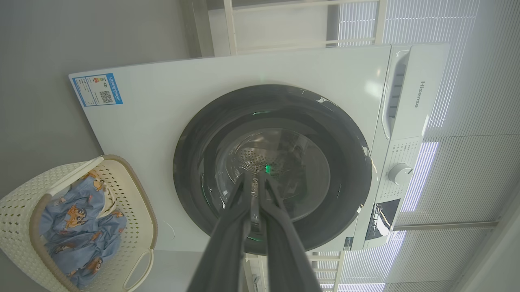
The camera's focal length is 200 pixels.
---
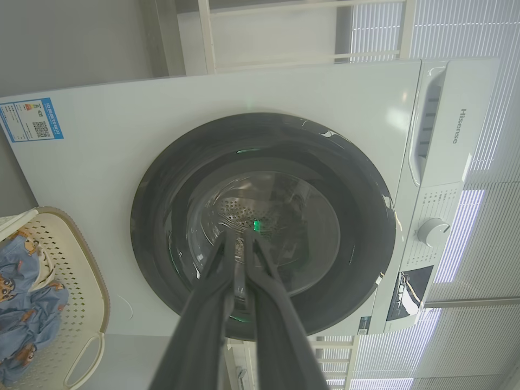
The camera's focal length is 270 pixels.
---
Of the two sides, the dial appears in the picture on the right.
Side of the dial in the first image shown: right.
